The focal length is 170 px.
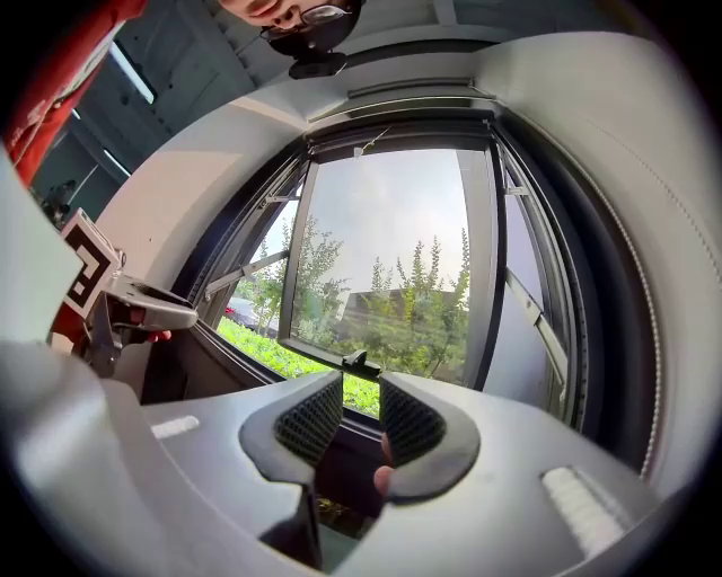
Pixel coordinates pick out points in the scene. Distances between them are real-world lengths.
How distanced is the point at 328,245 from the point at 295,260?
0.15 metres

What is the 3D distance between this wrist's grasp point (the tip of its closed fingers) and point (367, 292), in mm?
432

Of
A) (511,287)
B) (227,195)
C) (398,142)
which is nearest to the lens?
(511,287)

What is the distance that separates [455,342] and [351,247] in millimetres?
432

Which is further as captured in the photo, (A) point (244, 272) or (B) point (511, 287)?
(A) point (244, 272)

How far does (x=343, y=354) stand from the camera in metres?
0.56

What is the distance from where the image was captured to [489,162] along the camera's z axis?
1.217ft

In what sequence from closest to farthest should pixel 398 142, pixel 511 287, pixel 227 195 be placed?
pixel 511 287
pixel 227 195
pixel 398 142

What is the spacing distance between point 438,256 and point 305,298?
1.560ft

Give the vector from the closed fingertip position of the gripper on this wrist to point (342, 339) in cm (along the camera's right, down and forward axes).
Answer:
(-5.4, 11.5, 45.7)

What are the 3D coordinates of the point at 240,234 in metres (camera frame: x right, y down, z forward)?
(-0.339, -0.157, 0.416)

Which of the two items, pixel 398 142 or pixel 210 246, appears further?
pixel 398 142

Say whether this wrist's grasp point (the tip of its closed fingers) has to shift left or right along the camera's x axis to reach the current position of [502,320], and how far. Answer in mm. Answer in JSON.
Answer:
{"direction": "right", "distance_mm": 349}

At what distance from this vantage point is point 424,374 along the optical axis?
463 mm

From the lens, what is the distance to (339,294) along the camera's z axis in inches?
22.45

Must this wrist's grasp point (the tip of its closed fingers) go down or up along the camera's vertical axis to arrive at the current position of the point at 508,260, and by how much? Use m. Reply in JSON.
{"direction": "up", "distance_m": 0.125}

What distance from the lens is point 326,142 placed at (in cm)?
52.9

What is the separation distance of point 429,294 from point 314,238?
44.7 cm

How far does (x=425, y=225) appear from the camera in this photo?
473mm

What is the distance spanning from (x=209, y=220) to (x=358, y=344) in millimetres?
566

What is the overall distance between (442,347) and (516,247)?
1.067 feet

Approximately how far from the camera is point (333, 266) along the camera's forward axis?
57.9 cm

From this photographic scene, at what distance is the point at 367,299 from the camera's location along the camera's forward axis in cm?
53.5

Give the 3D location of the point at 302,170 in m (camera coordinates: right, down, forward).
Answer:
(-0.226, -0.470, 0.575)

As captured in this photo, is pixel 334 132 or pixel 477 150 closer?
pixel 477 150

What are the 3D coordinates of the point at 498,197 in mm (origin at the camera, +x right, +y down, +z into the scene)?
(365, -246, 349)

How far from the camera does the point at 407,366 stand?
1.582ft
